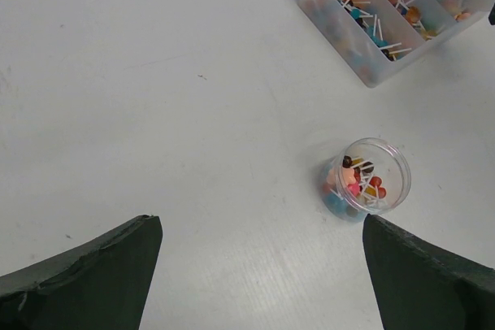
The true width of the little jar is 4 inches.
